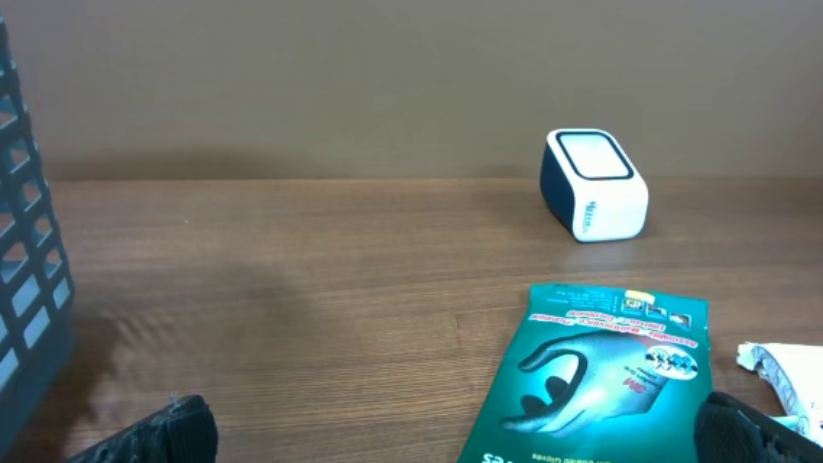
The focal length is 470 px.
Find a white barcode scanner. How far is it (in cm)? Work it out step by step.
Position in the image: (593, 187)
Endpoints: (541, 185), (645, 185)
Apparent size = 645 − 541 = 104 px
Physical size ≈ 11.6 cm
Depth = focal length × physical size / apparent size = 470 × 11.6 / 104 = 52.4 cm
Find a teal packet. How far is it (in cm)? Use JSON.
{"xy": [580, 446], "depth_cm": 26.4}
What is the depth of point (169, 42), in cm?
49.7
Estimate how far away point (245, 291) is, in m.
0.400
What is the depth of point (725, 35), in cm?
58.7
